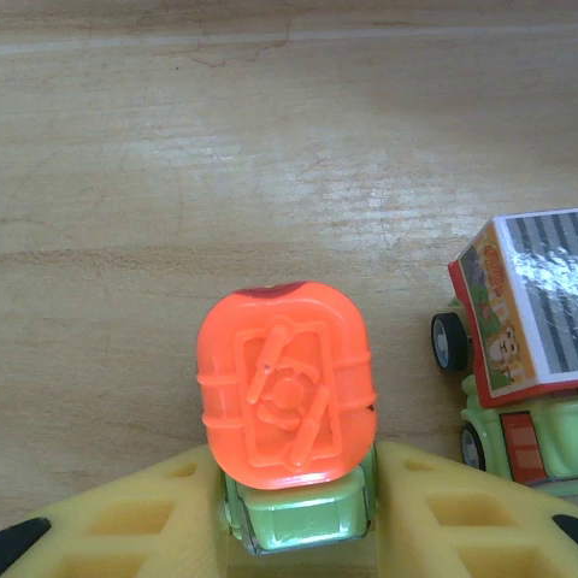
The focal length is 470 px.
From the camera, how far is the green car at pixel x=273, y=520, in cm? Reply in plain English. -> The green car at pixel x=273, y=520 has a depth from the camera of 7.3 centimetres.
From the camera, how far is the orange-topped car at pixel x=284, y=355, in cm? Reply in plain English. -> The orange-topped car at pixel x=284, y=355 has a depth from the camera of 6.9 centimetres.
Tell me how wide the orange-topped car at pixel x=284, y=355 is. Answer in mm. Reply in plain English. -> To grasp the orange-topped car at pixel x=284, y=355, the gripper must open about 25 millimetres.
